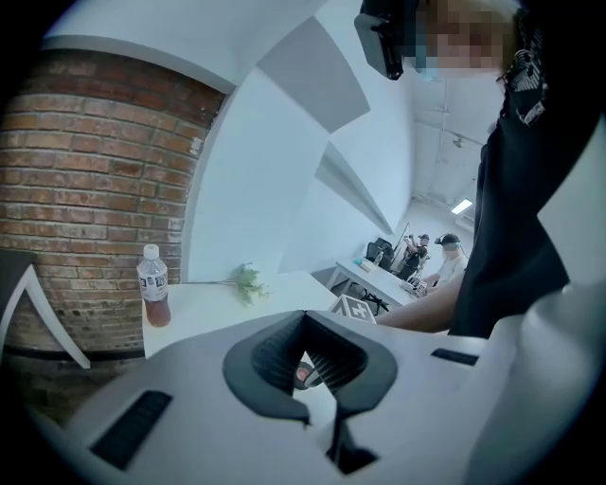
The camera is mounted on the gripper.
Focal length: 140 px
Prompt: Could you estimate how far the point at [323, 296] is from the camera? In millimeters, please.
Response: It's about 680 millimeters away.

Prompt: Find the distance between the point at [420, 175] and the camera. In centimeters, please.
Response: 241.5 centimeters, roughly.

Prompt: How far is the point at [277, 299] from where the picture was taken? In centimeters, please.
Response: Close to 52.3 centimeters.

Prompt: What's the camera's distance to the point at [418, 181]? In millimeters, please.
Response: Roughly 2648 millimeters.

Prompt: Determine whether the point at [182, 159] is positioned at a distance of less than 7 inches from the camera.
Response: No

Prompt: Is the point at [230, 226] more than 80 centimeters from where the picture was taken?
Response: No

